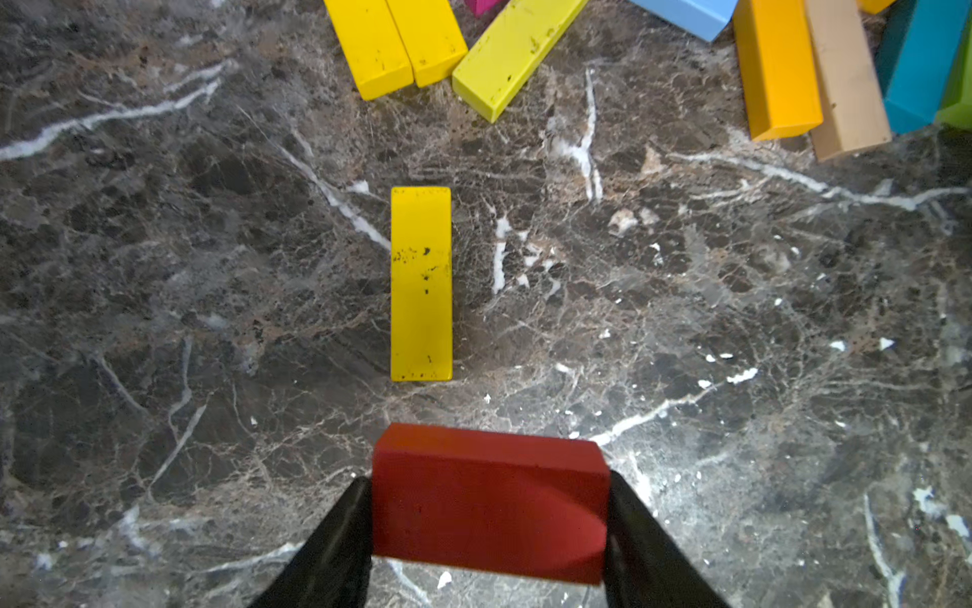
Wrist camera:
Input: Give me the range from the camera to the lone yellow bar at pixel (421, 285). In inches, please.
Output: 6.6 in
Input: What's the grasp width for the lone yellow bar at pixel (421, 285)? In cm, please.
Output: 3.0 cm
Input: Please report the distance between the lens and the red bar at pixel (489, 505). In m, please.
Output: 0.087 m
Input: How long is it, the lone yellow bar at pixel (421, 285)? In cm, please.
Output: 9.0 cm
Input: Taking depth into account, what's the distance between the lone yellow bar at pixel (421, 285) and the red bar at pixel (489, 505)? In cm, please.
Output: 10.2 cm
